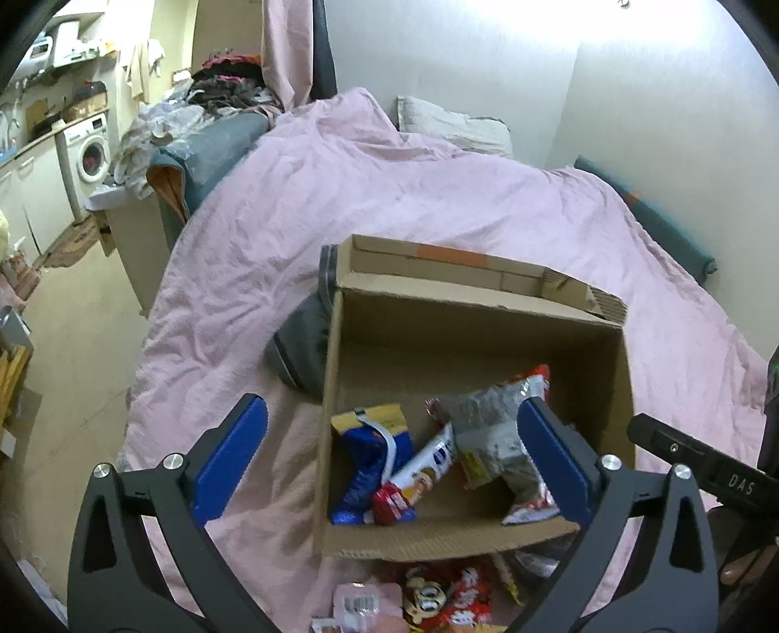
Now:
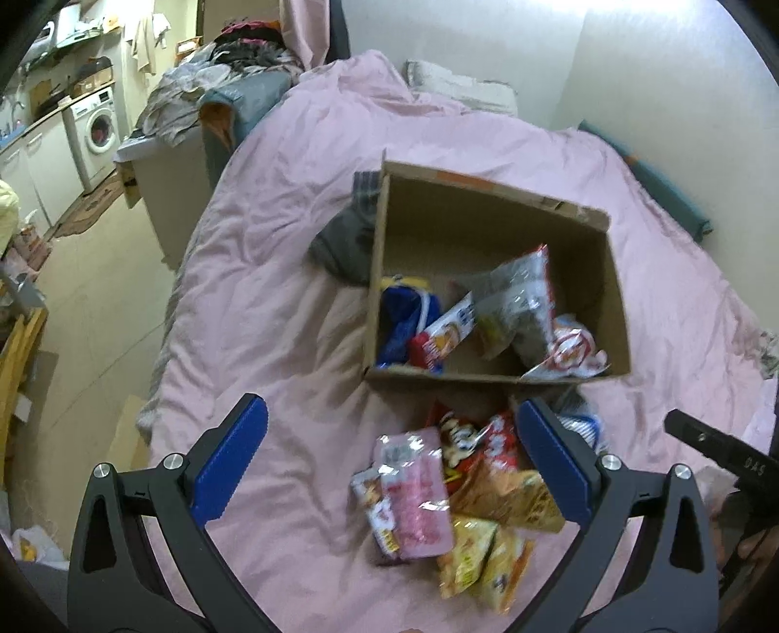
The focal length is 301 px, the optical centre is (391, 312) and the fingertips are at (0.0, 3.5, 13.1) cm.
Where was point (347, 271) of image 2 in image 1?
[306, 386]
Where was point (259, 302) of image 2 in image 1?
[210, 419]
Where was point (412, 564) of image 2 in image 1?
out of view
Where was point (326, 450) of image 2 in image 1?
[283, 595]
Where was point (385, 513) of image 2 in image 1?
out of view
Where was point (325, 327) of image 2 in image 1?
[282, 454]
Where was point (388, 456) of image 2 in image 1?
[349, 606]
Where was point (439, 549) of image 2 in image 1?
out of view
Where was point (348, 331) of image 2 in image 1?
[307, 461]
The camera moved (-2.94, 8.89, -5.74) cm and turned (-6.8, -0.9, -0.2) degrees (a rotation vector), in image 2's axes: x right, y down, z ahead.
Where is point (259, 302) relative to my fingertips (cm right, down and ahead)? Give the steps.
In image 1: (210, 419)
Lens distortion: too large to triangulate
Estimated depth ≈ 32.1 cm
Right of the camera ≈ -15.1 cm
Down from the camera ≈ -1.2 cm
Offset = (right, down, depth) - fingertips = (-15.1, -1.2, 32.1) - (0.0, 3.5, 13.1) = (-15.1, -4.7, 19.0) cm
Between the fingers? no
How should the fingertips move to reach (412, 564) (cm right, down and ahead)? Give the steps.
In image 1: out of view, so can't triangulate
Estimated depth ≈ 17.7 cm
Right of the camera ≈ 1.7 cm
Down from the camera ≈ 20.2 cm
Offset = (right, down, depth) - fingertips = (1.7, 20.2, 17.7) - (0.0, 3.5, 13.1) = (1.7, 16.7, 4.6) cm
Between the fingers? no
